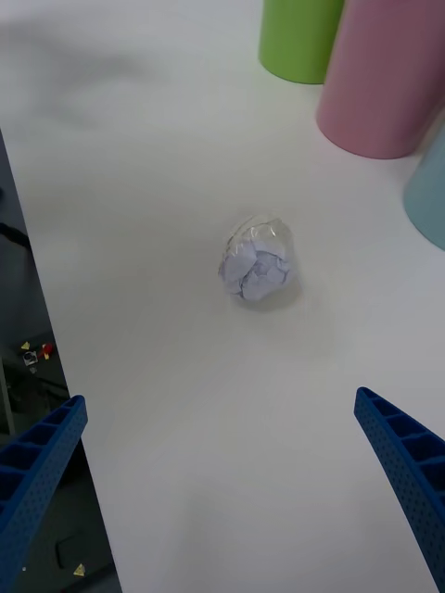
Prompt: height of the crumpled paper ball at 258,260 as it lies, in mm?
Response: approx. 72 millimetres

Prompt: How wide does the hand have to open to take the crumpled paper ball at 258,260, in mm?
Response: approx. 71 millimetres

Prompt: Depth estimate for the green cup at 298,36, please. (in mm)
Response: approx. 501 millimetres

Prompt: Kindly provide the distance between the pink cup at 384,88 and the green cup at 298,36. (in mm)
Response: approx. 184 millimetres

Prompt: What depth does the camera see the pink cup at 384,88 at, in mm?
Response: approx. 397 millimetres

